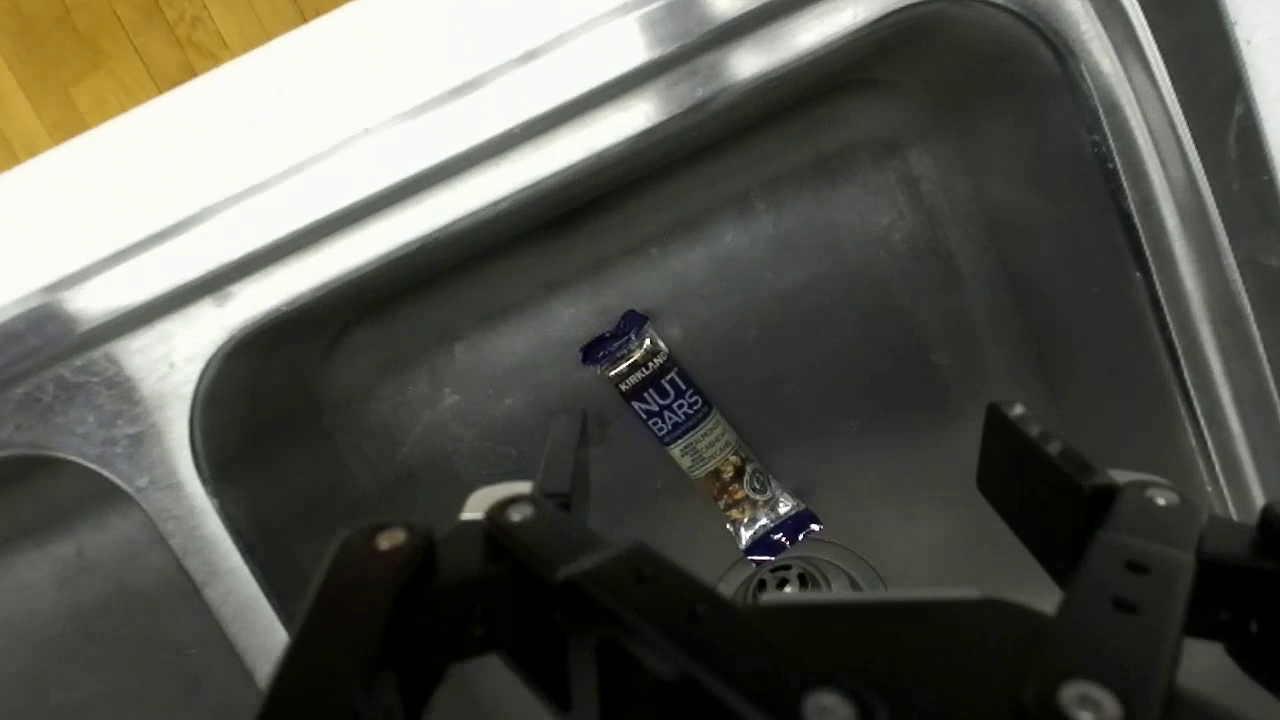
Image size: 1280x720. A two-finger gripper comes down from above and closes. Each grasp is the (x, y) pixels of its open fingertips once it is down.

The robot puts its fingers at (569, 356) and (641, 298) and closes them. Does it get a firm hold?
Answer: No

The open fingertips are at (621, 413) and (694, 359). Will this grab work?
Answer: Yes

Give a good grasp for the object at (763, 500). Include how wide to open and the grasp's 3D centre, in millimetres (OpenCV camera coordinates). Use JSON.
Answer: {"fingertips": [[662, 471], [741, 407]], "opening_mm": 57, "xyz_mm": [30, 49, 404]}

